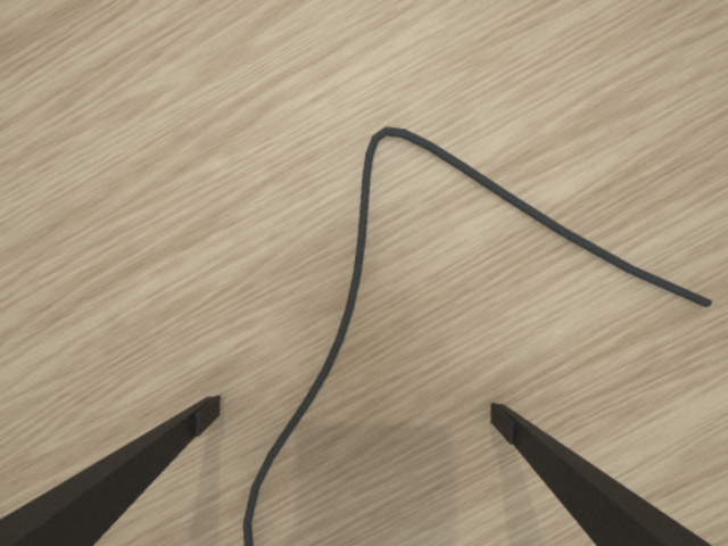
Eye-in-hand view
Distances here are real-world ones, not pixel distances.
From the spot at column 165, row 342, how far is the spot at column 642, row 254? 0.192 meters.
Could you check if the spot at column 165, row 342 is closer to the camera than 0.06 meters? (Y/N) N.
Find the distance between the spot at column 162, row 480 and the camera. 0.127 meters.
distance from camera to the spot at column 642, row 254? 0.123 meters.
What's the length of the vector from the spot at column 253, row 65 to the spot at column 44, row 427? 0.168 meters.
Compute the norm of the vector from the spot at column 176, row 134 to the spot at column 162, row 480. 0.139 meters.
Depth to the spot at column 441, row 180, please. 0.123 meters.
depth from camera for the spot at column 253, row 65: 0.123 meters.
